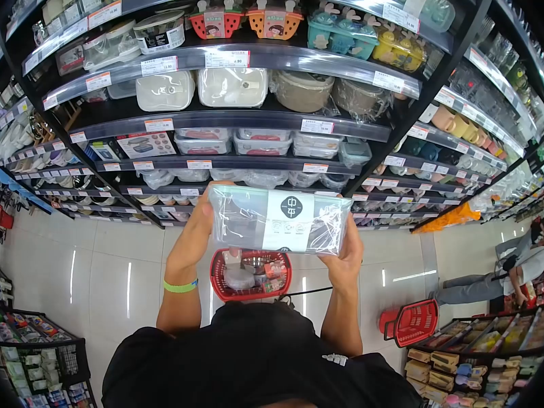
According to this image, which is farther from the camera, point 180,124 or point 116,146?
point 116,146

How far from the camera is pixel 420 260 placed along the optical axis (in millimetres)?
1663

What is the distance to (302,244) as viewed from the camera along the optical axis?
231mm

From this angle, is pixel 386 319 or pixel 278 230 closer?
pixel 278 230

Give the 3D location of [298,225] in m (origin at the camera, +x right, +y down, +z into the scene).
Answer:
(0.029, 0.023, 0.224)

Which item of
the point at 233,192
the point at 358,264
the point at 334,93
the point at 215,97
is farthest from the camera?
the point at 334,93

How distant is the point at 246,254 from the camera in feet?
4.239

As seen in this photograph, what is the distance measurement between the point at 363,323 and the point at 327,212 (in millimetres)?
1645

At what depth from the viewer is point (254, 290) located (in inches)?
48.68

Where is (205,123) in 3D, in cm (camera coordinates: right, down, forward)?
(-19.6, -23.4, 55.8)

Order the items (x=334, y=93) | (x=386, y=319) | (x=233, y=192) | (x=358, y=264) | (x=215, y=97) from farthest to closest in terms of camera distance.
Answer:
(x=386, y=319), (x=334, y=93), (x=215, y=97), (x=358, y=264), (x=233, y=192)

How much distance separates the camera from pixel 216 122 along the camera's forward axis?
1.825 ft

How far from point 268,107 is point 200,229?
41.9cm

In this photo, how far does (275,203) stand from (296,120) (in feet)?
1.337

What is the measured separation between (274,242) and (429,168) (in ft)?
2.884

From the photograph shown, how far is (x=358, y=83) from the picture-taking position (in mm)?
484

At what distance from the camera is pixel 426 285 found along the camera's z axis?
1.549 meters

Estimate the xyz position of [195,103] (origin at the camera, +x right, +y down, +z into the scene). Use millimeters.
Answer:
(-213, -280, 509)

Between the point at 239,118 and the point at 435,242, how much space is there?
7.302 feet

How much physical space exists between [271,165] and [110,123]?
0.638 m

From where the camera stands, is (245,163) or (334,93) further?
(245,163)

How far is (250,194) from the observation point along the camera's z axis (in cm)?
21.7

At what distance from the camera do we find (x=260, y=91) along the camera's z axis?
490 mm
